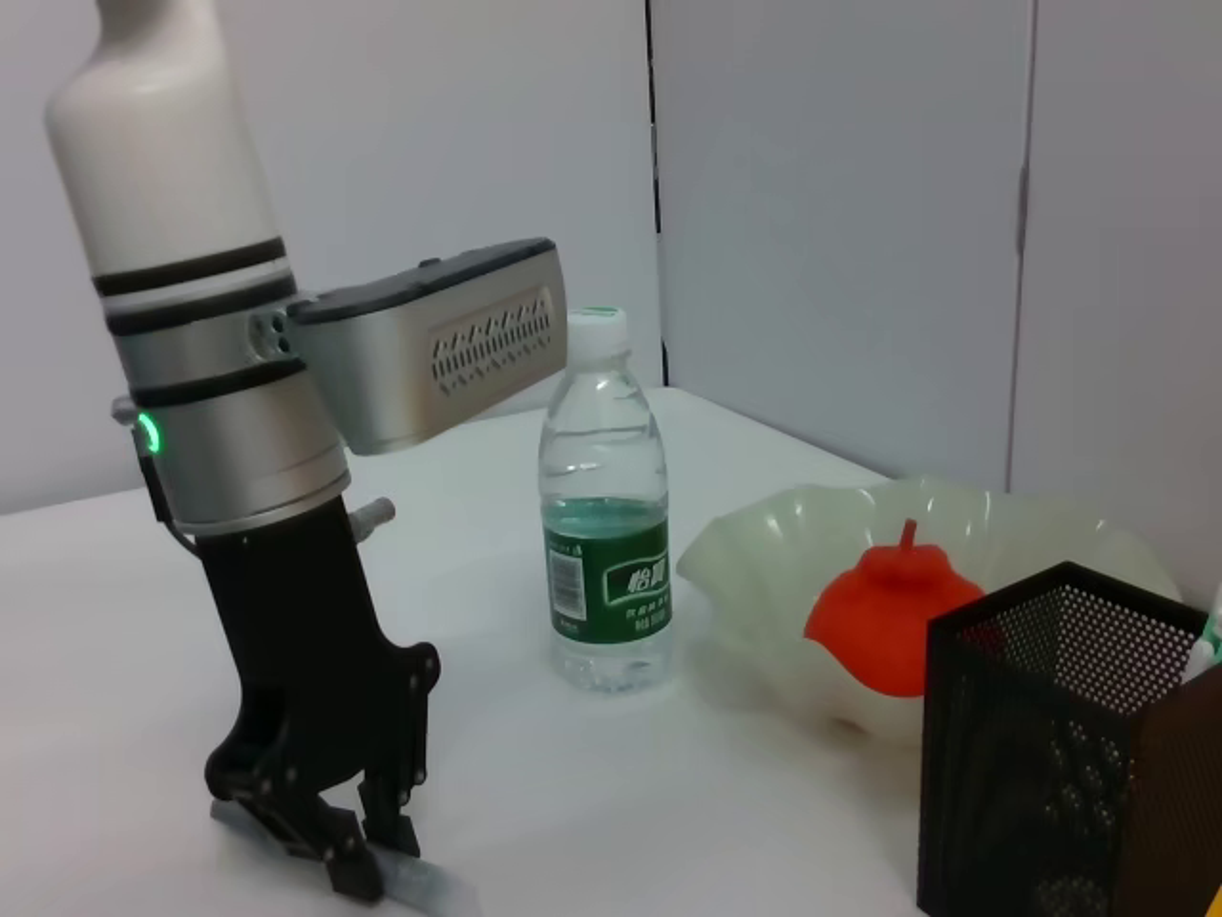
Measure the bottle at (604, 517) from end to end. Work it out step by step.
Actual size ≈ 17.8 cm
Endpoints: (595, 308), (612, 689)
Size in the image = √((612 − 595)² + (689 − 308)²) = 381 px
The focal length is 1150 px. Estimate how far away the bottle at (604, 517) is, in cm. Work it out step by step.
Depth = focal length × actual size ÷ size in the image = 1150 × 17.8 ÷ 381 = 53.7 cm
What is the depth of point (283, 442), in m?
0.366
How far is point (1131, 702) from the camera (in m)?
0.389
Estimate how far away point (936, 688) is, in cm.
36.5
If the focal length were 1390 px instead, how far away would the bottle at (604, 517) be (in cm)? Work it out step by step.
Depth = focal length × actual size ÷ size in the image = 1390 × 17.8 ÷ 381 = 64.9 cm
